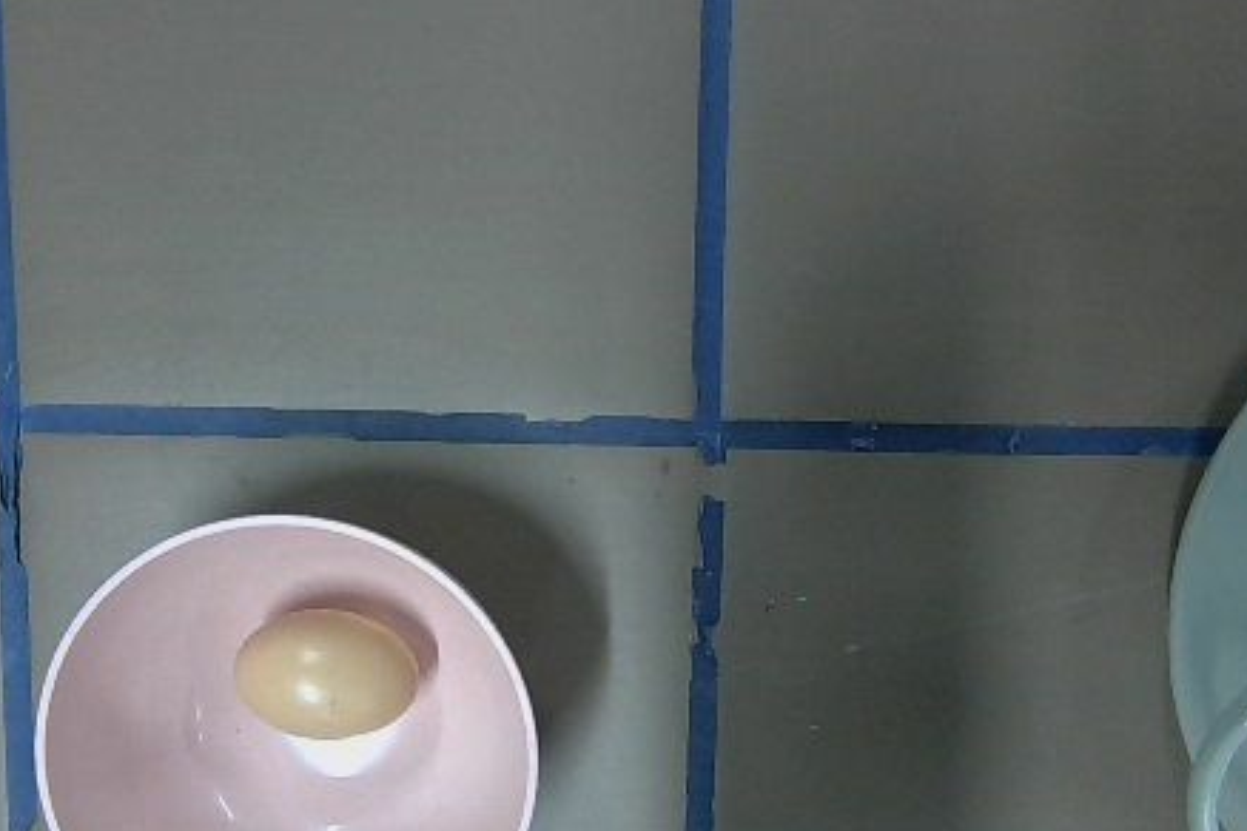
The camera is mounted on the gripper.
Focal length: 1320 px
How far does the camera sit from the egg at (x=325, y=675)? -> That's 42.1cm.
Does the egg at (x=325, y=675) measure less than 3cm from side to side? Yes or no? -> no
